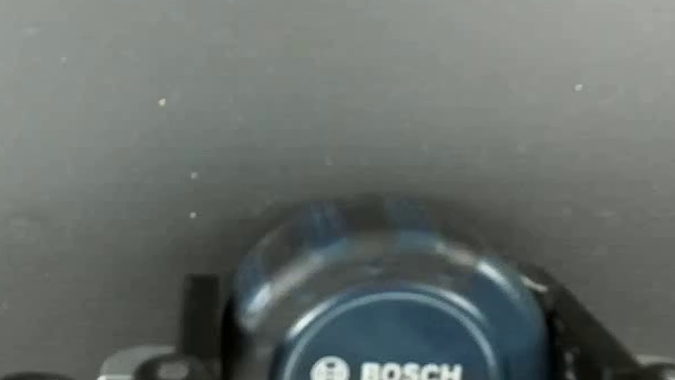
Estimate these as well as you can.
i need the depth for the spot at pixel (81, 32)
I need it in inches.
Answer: About 6.3 inches
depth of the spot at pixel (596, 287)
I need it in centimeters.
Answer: About 18.5 centimeters
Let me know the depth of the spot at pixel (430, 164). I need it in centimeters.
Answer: About 17.5 centimeters
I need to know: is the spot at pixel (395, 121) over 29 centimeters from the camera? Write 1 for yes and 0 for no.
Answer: 0
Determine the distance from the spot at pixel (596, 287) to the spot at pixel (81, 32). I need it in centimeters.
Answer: About 12.0 centimeters
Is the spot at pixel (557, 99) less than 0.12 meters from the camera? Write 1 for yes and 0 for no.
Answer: 0
